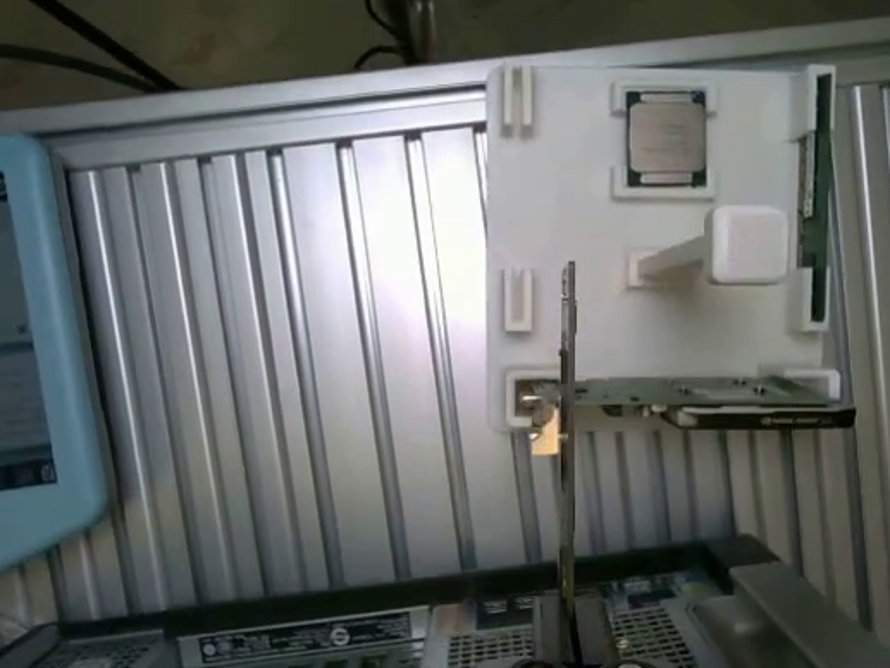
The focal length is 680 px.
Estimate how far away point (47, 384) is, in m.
0.35
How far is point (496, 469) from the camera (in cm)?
40.2
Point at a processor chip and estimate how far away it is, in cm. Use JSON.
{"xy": [667, 123], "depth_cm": 37.3}
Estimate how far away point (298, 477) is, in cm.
39.6
